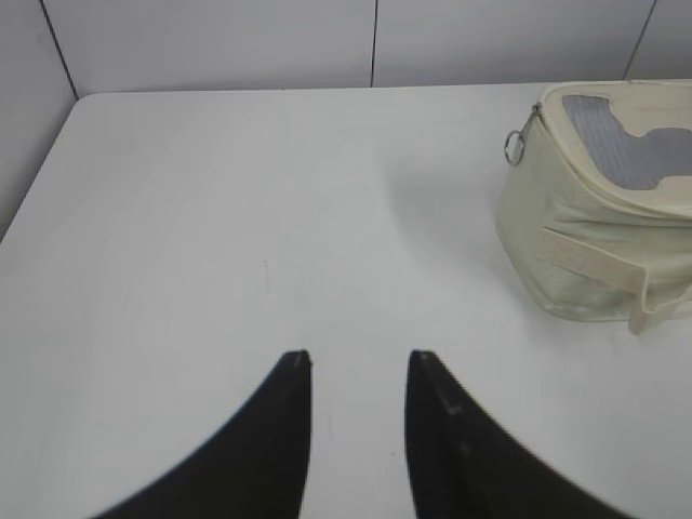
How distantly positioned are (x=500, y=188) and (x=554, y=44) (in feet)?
1.022

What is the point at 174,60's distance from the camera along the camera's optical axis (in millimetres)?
713

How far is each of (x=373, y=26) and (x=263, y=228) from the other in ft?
1.135

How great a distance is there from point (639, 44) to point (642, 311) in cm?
53.8

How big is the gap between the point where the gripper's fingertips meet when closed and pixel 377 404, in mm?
306

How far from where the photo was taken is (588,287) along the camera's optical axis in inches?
17.43

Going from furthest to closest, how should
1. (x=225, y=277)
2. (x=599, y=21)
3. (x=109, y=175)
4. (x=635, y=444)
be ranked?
(x=599, y=21), (x=109, y=175), (x=225, y=277), (x=635, y=444)

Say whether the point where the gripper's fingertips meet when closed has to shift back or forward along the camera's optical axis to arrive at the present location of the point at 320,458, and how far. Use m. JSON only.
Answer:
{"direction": "forward", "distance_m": 0.263}

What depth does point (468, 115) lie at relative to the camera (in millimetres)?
689

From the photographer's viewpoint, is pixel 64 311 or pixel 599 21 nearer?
pixel 64 311

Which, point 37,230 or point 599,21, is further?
point 599,21

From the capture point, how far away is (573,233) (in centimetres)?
42.0

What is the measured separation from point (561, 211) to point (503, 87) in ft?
1.238

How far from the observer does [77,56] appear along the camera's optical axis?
694mm

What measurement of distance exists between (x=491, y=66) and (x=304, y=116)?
298 mm

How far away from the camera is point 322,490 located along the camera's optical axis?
14.49 inches

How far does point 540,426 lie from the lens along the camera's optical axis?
0.402 metres

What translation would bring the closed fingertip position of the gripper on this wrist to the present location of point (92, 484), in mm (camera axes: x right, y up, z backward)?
(-177, -132, -249)

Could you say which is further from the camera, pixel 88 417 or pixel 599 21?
pixel 599 21

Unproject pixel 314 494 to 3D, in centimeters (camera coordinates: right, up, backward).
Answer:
(-2.2, -17.3, -36.6)

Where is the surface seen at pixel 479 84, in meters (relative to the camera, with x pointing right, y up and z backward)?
(0.185, 0.217, -0.739)

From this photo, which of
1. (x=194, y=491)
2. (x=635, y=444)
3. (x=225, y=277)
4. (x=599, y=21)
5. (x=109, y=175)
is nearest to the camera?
(x=194, y=491)

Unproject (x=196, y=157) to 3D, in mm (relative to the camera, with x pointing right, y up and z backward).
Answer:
(-173, 98, -618)

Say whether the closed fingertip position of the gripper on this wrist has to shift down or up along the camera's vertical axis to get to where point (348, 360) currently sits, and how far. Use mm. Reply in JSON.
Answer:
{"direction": "down", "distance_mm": 62}

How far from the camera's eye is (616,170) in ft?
1.302

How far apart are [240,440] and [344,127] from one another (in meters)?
0.610

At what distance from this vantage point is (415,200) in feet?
1.881
